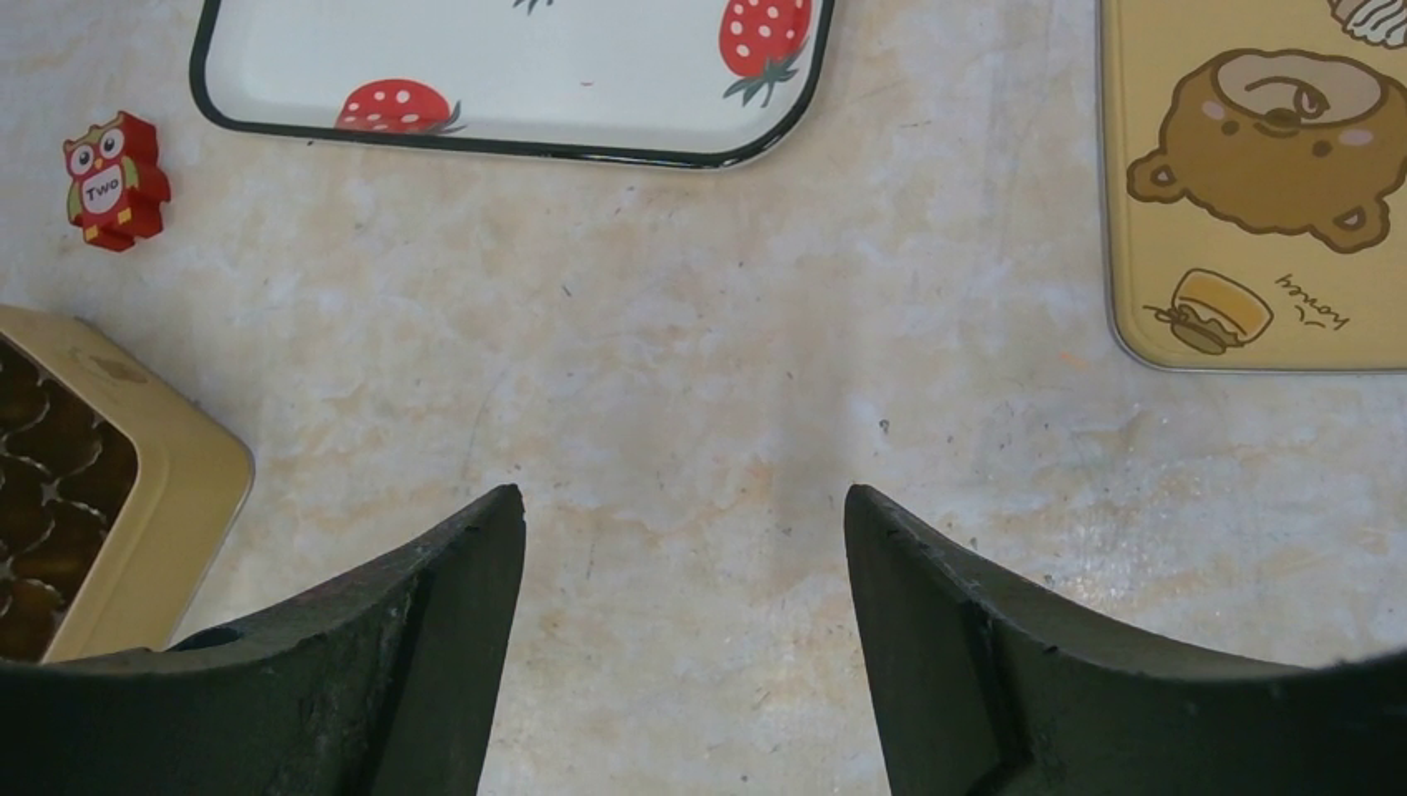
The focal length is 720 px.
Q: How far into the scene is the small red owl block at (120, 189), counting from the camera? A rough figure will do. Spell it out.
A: forty centimetres
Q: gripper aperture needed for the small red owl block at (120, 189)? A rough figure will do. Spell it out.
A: six centimetres
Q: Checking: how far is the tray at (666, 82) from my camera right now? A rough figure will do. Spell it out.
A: thirty-three centimetres
